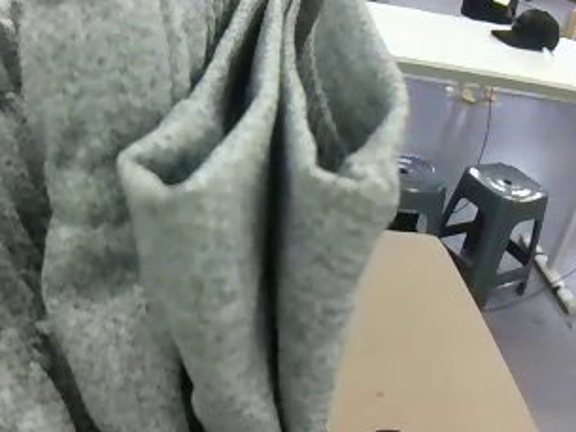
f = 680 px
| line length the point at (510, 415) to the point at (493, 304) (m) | 1.82 |
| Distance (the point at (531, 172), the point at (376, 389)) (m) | 3.06 |
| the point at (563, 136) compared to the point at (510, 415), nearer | point at (510, 415) |
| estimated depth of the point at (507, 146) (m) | 3.75 |
